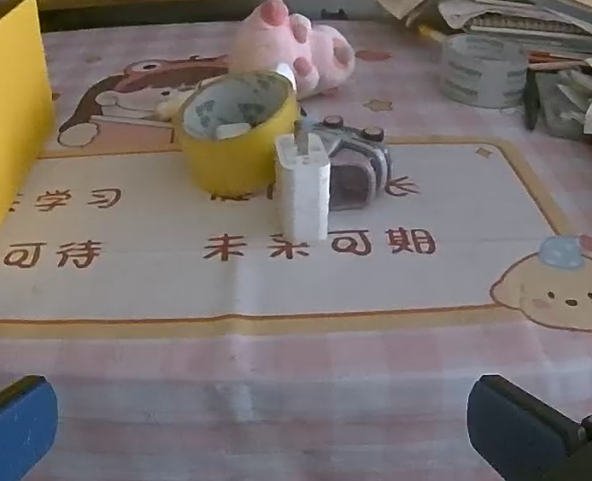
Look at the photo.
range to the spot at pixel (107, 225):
15.5in.
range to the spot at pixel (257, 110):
18.5in.
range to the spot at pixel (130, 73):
24.4in.
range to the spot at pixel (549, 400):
11.6in.
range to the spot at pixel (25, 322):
12.5in.
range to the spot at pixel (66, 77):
24.5in.
